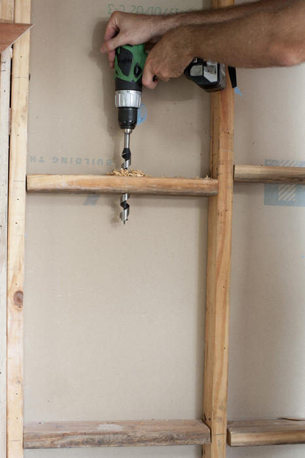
What size is the green power drill at column 127, row 101 along its longest edge? Tell me briefly.
Answer: close to 0.38m
From the camera, how far is the green power drill at column 127, row 101? Answer in a sentence.
Answer: The camera is 1.50m from the green power drill at column 127, row 101.
